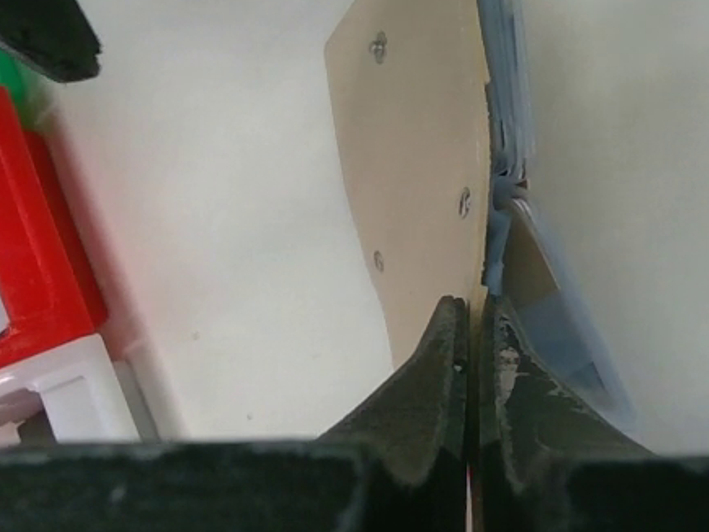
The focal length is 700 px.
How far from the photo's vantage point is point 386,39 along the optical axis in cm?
19.6

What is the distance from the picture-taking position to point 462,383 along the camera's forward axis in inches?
3.92

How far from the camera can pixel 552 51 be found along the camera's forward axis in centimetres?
19.8

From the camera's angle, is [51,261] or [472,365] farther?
[51,261]

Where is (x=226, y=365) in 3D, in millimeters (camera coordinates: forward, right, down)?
(313, -51, 41)

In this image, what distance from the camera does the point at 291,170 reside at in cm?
27.2

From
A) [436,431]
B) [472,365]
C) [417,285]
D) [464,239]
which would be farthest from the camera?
[417,285]

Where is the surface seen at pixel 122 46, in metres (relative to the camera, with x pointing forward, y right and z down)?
(0.324, -0.099, -0.096)

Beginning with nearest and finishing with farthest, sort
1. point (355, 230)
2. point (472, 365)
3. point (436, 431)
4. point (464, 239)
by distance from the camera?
point (436, 431), point (472, 365), point (464, 239), point (355, 230)

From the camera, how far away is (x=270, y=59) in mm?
270

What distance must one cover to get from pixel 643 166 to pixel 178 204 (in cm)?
20.2

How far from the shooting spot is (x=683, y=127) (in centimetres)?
17.7

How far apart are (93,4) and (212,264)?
0.13m

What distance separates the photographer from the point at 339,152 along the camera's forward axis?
0.24 m

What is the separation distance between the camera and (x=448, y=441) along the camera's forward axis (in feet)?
0.26

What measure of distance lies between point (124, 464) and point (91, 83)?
33.7 cm

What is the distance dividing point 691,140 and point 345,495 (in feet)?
0.57

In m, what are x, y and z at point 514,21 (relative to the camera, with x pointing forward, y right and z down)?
(0.152, 0.036, -0.055)

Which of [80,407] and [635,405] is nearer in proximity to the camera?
[635,405]

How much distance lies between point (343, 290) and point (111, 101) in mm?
150

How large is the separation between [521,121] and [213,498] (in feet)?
0.42

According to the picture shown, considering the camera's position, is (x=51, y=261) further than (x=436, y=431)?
Yes

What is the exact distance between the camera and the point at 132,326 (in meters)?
0.35
